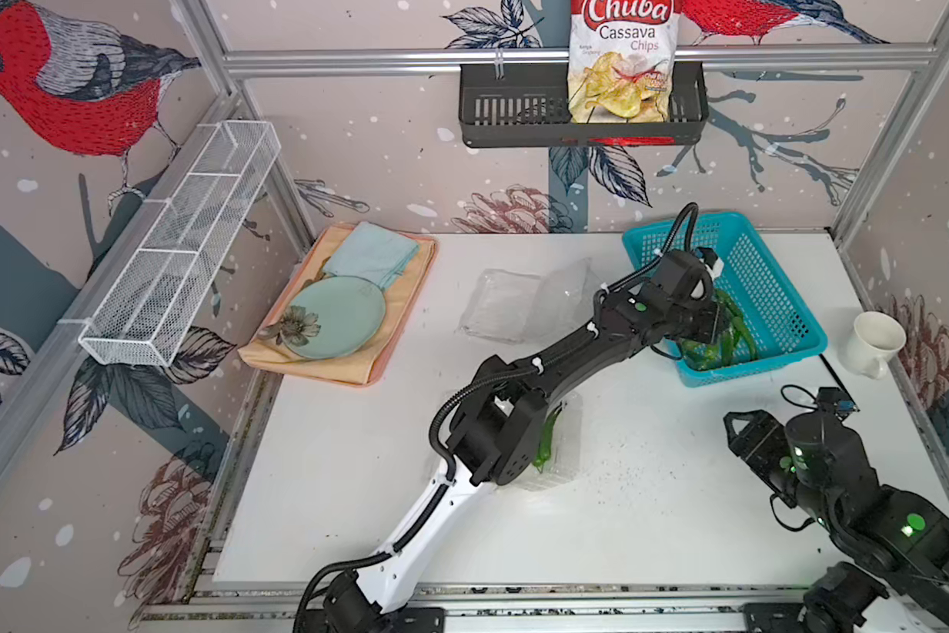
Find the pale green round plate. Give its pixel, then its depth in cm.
(349, 312), 108.6 cm
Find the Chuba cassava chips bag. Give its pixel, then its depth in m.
(622, 66), 0.874 m
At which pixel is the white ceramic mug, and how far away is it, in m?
(875, 336), 0.964 m
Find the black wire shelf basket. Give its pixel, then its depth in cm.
(499, 109), 94.9 cm
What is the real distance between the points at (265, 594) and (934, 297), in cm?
117.7
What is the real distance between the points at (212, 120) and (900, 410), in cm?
125.3
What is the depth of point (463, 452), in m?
0.657
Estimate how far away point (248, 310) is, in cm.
108.5
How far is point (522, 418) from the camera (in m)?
0.600
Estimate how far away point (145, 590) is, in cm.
77.6
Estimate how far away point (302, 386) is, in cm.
101.1
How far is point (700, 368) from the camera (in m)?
0.903
